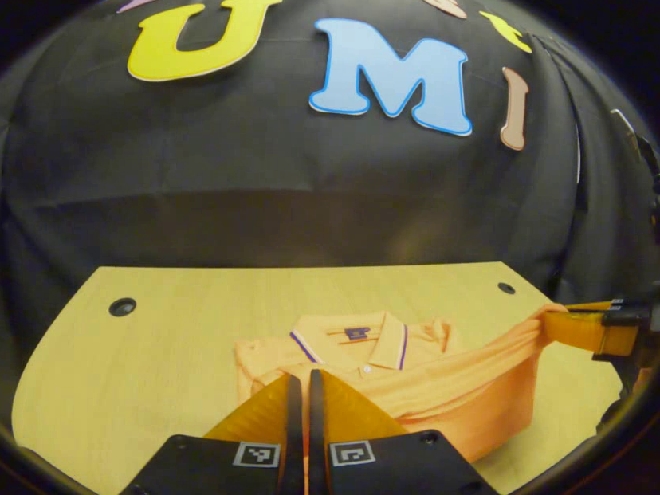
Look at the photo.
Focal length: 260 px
Which has the larger depth value, the surface at 171,261 or the surface at 300,339?
the surface at 171,261
Distance of the surface at 286,147 from camera < 0.2 meters? Return a boolean.
false
Along the viewing direction, how far away is the surface at 331,300? No need to be exact.
0.47 meters
